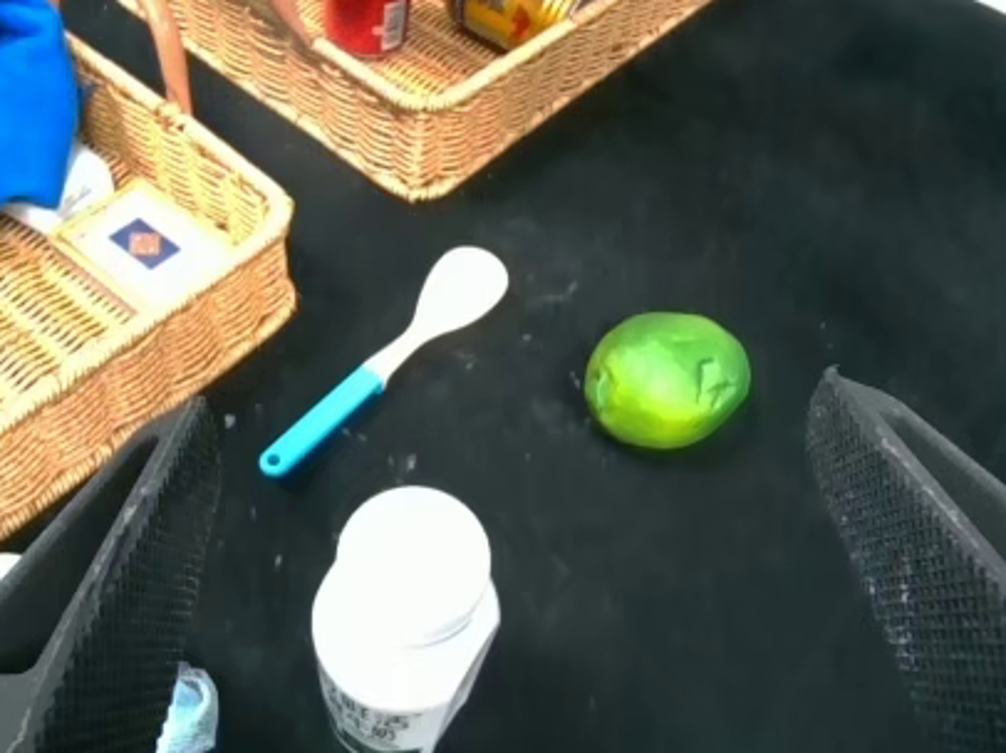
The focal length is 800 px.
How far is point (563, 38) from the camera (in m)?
0.483
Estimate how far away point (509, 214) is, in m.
0.484
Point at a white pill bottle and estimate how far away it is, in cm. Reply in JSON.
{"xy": [402, 615], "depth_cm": 20.3}
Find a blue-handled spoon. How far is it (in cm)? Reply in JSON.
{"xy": [390, 357], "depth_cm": 41.3}
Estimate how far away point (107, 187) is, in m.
0.423
